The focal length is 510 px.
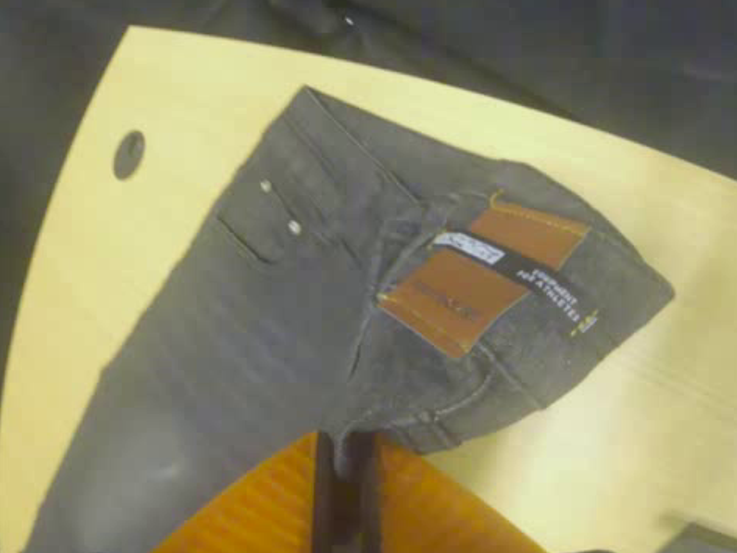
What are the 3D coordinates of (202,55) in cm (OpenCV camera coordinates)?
(-15.4, -23.0, 40.4)

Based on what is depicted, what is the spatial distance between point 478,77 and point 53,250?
0.740 metres

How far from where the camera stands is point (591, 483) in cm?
22.1

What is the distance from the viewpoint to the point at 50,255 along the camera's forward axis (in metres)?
0.523

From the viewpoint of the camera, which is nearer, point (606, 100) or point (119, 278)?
point (119, 278)

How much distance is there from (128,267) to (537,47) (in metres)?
0.592

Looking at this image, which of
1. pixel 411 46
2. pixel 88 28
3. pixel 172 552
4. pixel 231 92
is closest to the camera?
pixel 172 552

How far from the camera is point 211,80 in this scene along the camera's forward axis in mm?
392

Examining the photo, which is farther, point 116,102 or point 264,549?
point 116,102

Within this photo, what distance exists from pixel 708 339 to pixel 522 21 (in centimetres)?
52.4

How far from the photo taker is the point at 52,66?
20.48 inches

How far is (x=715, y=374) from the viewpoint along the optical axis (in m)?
0.195

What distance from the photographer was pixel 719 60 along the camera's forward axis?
1.383ft

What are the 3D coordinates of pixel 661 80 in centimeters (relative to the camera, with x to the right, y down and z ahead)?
(38.8, -27.9, 52.7)

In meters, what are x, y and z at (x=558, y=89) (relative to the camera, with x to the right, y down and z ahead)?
(0.295, -0.317, 0.679)

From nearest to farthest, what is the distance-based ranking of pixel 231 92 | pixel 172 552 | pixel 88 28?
pixel 172 552, pixel 231 92, pixel 88 28

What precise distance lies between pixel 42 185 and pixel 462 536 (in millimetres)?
729

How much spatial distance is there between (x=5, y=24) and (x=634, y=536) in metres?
0.819

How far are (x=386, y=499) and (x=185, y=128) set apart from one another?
1.310 ft

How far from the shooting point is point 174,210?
40.0 centimetres

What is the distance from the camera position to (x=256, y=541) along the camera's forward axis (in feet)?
0.266

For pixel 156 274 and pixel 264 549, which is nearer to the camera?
pixel 264 549

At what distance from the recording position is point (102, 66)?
58.0 cm
